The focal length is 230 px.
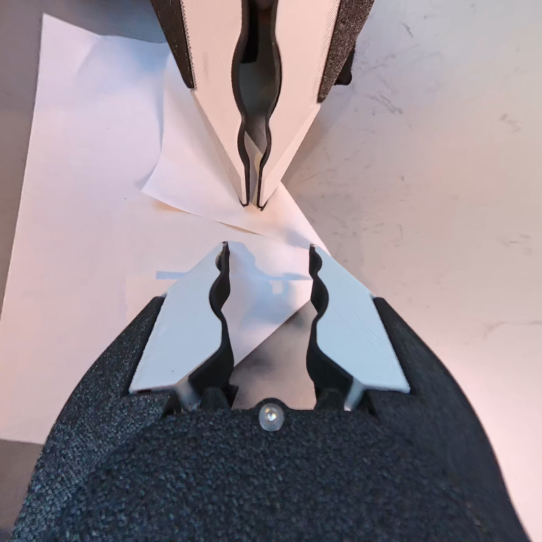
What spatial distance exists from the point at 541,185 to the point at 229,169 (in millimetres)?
219

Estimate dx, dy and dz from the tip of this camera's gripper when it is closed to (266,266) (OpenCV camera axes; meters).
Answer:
(-0.003, 0.012, 0.005)

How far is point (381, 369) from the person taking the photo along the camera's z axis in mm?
66

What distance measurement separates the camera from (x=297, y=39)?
0.315ft

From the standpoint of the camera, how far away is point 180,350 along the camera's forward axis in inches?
2.81

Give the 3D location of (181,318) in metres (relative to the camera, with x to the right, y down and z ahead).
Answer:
(-0.033, 0.017, 0.083)

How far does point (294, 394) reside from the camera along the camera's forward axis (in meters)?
0.154

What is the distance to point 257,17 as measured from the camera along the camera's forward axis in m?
0.120

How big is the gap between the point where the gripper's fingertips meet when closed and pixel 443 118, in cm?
15.7

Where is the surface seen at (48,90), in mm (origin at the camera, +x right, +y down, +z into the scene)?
(-158, -128, 161)

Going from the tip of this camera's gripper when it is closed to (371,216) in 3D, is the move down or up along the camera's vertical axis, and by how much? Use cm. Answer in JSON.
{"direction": "up", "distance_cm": 2.4}

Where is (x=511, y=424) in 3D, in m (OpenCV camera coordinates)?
(0.162, 0.104, 0.154)

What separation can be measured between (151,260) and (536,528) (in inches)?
12.31

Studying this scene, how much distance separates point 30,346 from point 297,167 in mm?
219

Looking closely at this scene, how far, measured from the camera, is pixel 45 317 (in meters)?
0.154

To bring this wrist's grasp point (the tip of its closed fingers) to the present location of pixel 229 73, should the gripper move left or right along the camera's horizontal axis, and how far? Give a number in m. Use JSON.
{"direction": "left", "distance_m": 0.019}

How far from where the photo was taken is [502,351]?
6.15 inches

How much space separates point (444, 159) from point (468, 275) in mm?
84

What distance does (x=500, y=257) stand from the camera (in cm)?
16.0

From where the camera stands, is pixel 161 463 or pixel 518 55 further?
pixel 518 55

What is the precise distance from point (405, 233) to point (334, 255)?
2.07 inches

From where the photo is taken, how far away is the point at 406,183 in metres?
0.162

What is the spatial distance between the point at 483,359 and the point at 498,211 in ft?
0.341

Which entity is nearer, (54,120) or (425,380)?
(425,380)
